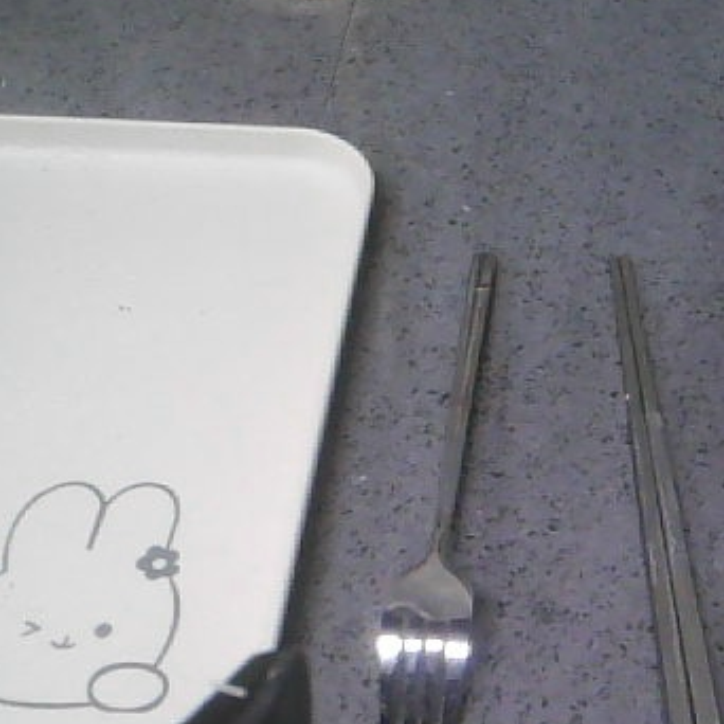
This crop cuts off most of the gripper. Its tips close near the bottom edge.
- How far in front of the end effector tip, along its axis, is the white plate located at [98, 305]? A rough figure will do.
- 26 cm
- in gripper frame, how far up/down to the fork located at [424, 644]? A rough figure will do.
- Down 8 cm
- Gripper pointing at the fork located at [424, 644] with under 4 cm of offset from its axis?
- No
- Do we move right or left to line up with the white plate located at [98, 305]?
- Left
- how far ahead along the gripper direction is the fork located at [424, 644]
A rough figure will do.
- 15 cm
